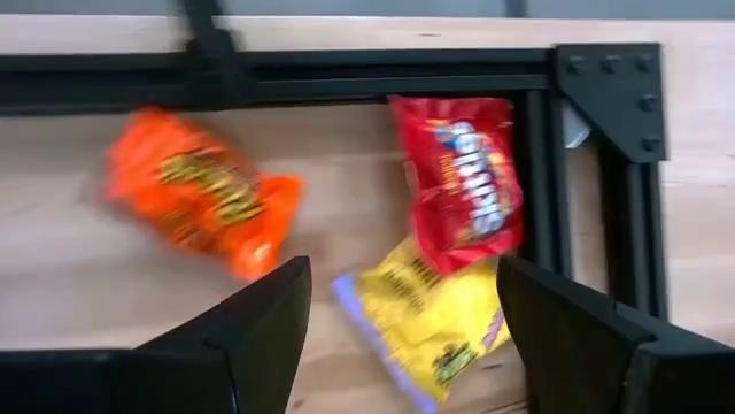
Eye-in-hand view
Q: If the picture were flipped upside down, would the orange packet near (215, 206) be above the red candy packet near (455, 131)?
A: Yes
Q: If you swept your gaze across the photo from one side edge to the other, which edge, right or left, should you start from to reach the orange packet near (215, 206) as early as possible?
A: Left
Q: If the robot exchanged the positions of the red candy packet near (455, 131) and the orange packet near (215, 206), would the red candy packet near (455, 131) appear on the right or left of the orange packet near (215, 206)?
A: Left
